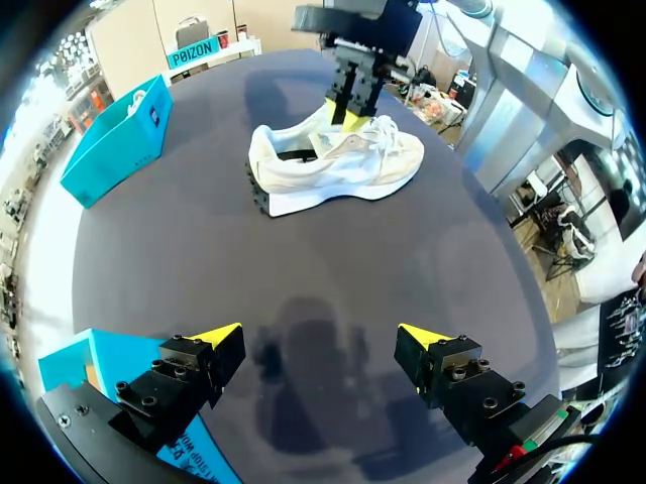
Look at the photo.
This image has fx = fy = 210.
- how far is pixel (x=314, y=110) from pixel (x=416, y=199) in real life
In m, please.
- I'd say 0.312 m.
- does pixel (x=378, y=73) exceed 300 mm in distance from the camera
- no
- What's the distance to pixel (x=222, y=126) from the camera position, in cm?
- 39.9 cm.
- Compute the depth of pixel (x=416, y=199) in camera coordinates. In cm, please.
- Approximately 32.9 cm.
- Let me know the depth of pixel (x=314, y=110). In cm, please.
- It's about 42.6 cm away.
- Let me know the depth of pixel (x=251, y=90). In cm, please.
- The depth is 48.0 cm.
